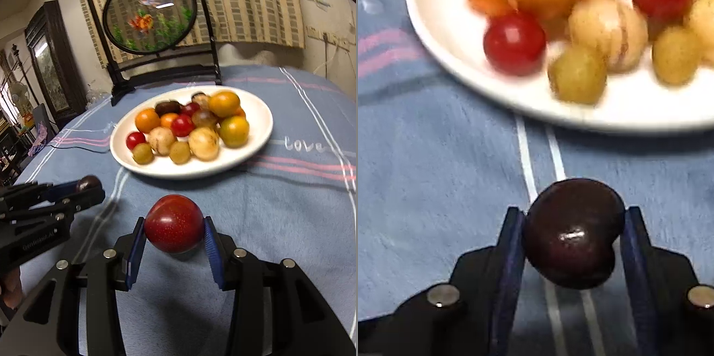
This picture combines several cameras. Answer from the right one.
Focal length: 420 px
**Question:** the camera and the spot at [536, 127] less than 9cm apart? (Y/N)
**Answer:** N.

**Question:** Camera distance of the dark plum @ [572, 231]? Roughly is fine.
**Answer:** 11cm.

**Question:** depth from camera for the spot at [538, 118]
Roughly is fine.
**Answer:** 19cm.

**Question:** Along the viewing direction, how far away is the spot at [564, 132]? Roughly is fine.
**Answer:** 19cm.

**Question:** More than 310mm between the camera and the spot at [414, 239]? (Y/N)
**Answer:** N.

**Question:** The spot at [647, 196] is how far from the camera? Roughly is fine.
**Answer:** 17cm.

